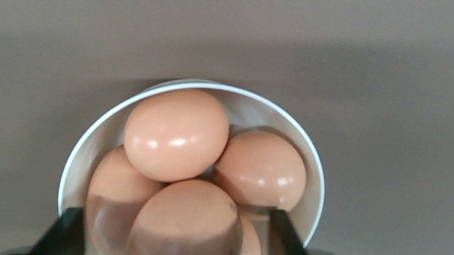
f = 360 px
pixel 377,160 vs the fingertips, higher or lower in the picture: higher
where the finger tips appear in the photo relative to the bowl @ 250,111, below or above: below
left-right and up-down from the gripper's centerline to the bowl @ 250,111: right by 3.3 cm, then up by 4.9 cm
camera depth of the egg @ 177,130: 14.5 cm
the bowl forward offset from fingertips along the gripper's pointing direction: 0.9 cm
